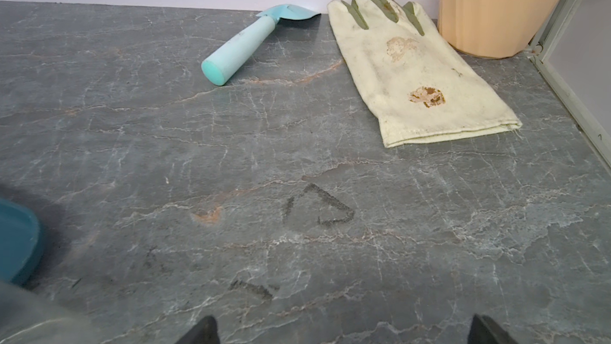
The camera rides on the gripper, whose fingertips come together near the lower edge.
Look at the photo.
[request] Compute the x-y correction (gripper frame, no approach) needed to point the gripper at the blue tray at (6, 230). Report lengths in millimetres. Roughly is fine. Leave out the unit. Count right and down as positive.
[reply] [-213, 25]
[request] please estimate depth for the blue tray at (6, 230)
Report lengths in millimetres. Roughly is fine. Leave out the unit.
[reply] 181
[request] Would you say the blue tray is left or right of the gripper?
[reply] left
